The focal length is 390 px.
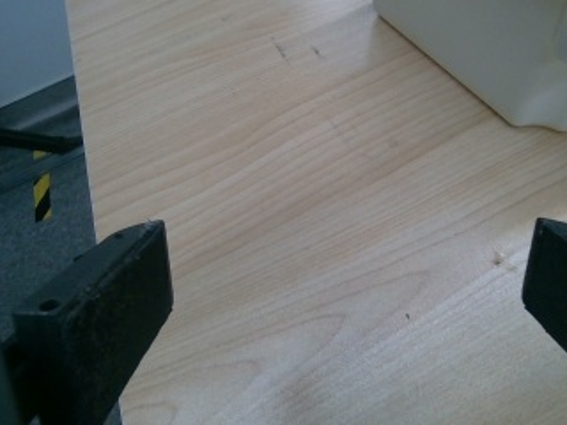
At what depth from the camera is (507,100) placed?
183mm

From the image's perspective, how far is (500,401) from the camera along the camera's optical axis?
0.427ft

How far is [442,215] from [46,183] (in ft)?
4.16

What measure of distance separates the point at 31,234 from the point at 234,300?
110.9cm

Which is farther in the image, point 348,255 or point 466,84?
point 466,84

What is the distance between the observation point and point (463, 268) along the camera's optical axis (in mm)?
159

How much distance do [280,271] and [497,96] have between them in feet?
0.46

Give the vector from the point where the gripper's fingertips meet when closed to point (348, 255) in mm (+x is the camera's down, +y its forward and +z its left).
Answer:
(12, 62, -14)

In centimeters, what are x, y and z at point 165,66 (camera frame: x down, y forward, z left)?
(-11.0, 29.5, 8.8)

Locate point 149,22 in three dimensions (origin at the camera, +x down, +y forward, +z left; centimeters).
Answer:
(-16.5, 33.9, 11.6)

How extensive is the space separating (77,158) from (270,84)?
3.712 ft

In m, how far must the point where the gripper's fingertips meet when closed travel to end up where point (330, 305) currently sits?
0.06

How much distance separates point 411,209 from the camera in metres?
0.18

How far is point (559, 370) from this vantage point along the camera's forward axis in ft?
0.43

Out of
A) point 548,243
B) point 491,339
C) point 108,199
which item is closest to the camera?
point 548,243

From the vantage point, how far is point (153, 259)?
3.54 inches

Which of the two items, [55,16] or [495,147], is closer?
[495,147]

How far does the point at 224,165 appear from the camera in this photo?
0.22 meters

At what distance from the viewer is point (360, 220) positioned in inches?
7.22

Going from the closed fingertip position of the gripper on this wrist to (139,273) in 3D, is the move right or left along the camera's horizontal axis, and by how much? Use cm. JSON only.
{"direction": "left", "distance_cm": 4.7}

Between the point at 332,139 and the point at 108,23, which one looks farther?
the point at 108,23

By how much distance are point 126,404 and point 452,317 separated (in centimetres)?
13.8

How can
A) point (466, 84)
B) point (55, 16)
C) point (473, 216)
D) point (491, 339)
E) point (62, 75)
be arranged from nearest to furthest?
point (491, 339) < point (473, 216) < point (466, 84) < point (55, 16) < point (62, 75)

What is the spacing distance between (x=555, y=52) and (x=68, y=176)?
1263mm

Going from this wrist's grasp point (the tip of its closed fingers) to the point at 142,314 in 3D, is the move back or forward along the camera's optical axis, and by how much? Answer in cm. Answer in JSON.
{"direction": "back", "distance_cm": 2.8}

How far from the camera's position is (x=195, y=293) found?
0.18 metres

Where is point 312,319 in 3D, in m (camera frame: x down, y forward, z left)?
(0.046, 0.163, -0.013)
